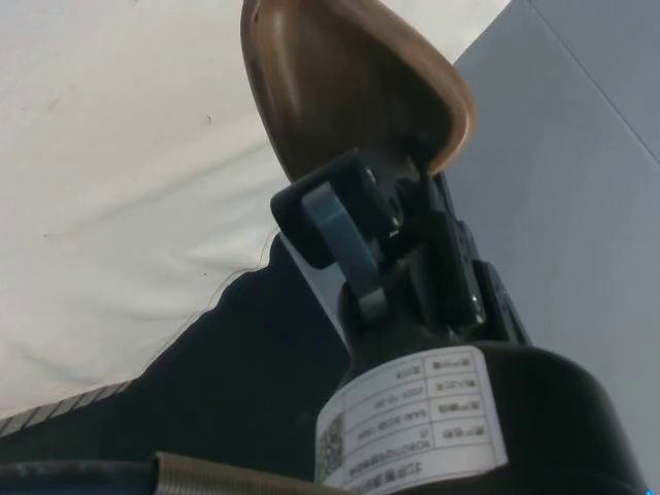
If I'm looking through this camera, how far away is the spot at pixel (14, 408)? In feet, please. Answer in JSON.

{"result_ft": 2.8}

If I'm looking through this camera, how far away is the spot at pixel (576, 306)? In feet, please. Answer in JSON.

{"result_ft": 3.9}

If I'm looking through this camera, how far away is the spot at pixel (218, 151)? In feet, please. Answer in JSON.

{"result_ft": 1.8}

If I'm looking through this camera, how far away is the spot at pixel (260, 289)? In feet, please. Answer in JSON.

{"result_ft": 5.0}

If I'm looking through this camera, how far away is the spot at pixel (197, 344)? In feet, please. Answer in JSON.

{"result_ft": 4.7}

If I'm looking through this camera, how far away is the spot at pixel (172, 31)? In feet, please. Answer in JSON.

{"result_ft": 1.3}

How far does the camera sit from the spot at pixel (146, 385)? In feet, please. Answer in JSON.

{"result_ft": 4.5}

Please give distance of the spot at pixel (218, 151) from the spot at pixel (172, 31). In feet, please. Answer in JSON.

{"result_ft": 0.5}

